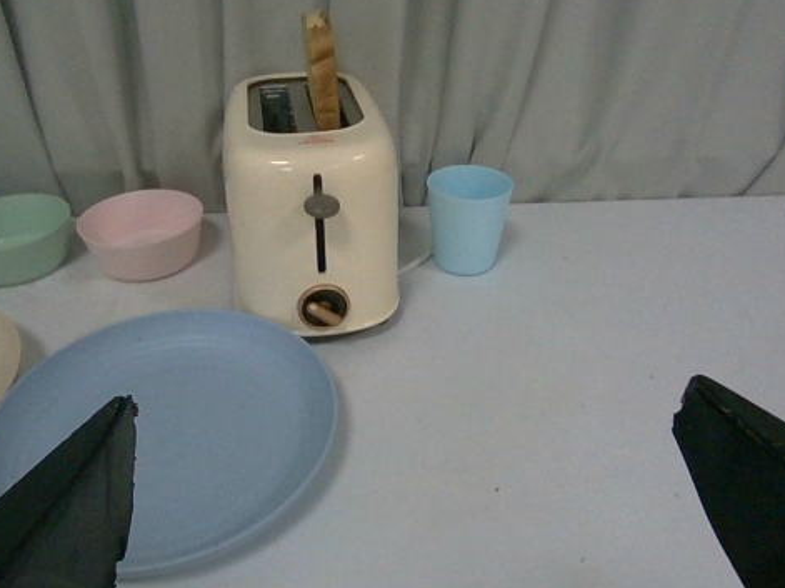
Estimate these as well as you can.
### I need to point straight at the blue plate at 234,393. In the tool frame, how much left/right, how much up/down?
3 inches left and 10 inches down

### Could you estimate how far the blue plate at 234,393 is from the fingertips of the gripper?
Around 16 inches

